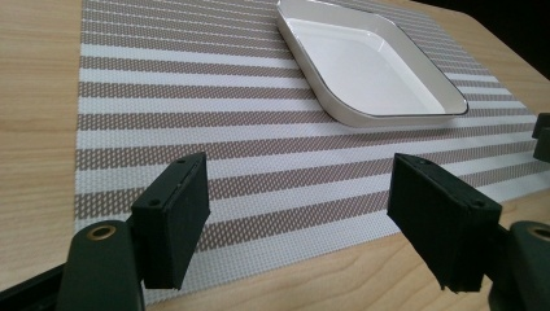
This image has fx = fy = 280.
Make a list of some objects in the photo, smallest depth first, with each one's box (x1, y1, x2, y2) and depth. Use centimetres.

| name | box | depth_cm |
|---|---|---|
| striped placemat | [75, 0, 550, 303] | 16.7 |
| white enamel tray | [278, 0, 468, 127] | 26.0 |

